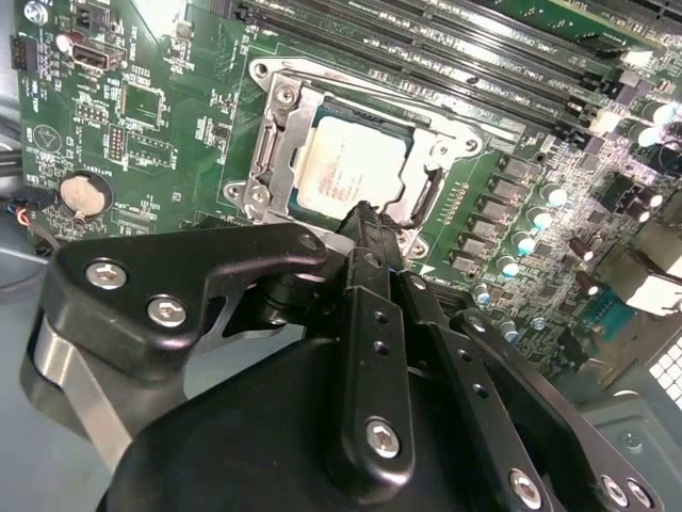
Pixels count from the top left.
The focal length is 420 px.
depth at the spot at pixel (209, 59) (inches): 6.6
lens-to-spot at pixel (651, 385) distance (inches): 7.7
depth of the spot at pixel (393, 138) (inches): 6.9
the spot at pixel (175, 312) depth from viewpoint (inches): 2.8
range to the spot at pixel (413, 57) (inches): 6.5
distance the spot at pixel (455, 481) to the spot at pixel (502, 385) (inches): 1.5
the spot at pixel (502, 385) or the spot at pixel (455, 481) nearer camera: spot at pixel (455, 481)
